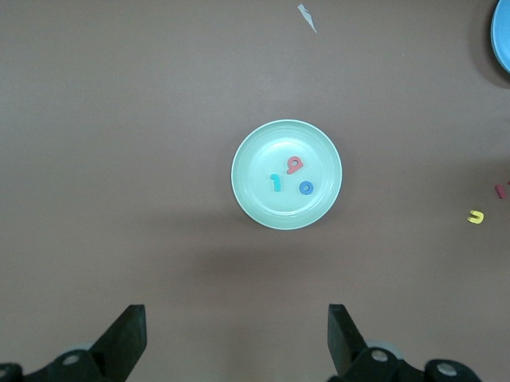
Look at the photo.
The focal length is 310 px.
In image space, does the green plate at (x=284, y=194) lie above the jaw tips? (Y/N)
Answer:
Y
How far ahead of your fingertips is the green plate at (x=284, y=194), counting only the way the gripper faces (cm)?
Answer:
41.3 centimeters
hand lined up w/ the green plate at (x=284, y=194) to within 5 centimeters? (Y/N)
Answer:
N
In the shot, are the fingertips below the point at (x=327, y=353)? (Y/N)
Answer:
N
